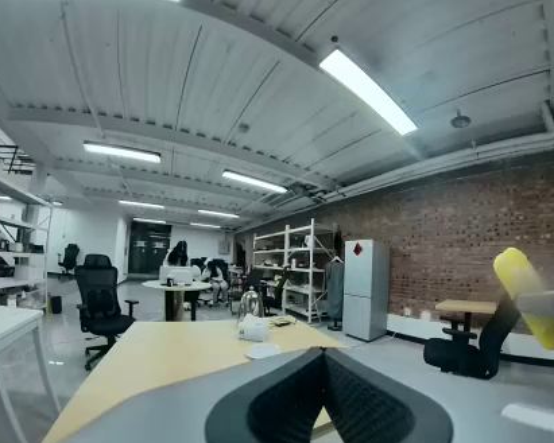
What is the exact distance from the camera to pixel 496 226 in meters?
1.574

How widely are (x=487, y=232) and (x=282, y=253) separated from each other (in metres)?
4.377

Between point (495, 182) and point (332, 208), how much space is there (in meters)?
2.992

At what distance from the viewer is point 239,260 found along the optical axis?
576.2cm

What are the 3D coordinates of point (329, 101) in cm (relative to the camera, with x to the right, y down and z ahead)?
(52.5, -133.5, 205.5)

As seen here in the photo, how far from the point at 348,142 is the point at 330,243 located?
82.76 inches

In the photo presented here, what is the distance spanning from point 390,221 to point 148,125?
12.535 ft

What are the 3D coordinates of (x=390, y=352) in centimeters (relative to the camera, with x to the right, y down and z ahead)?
(138.5, 164.8, 196.1)

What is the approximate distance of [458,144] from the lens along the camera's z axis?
211.1 cm

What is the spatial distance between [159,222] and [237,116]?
15.883ft

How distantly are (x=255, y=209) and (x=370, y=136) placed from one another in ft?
12.991

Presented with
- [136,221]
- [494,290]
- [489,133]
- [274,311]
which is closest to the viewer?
[494,290]

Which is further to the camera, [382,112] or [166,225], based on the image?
[166,225]

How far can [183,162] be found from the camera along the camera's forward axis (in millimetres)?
3699

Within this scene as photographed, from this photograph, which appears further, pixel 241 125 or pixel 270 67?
pixel 241 125

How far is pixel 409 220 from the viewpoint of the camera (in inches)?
105.08

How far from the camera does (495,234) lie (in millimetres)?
1572

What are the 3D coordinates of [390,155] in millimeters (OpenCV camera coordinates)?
(1724, -1095, 2837)

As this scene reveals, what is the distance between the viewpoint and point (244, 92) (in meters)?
2.068

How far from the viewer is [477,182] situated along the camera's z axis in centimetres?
186.2

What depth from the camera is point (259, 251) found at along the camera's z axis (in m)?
5.300

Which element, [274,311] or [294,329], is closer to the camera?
[294,329]

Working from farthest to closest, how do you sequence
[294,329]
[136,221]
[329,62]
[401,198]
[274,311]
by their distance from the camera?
[136,221] > [274,311] > [401,198] > [329,62] > [294,329]
